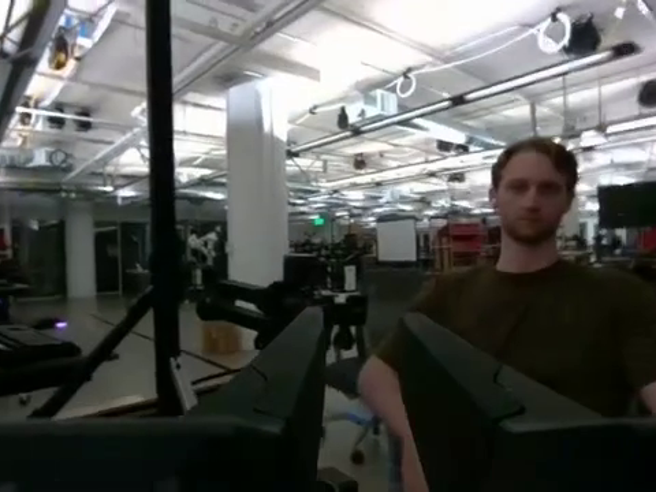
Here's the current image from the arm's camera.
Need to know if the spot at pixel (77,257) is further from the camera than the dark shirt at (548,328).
Yep
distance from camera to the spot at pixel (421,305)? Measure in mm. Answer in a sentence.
From the lens, the spot at pixel (421,305) is about 829 mm away.
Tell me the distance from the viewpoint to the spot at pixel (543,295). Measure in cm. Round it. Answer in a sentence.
The camera sees the spot at pixel (543,295) at a depth of 74 cm.
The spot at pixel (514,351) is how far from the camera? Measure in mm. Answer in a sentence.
From the lens, the spot at pixel (514,351) is about 723 mm away.
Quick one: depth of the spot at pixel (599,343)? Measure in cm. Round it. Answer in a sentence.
Along the camera's viewing axis, the spot at pixel (599,343) is 69 cm out.
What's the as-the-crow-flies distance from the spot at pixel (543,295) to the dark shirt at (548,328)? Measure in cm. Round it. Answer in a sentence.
In the real scene, the spot at pixel (543,295) and the dark shirt at (548,328) are separated by 6 cm, point to point.
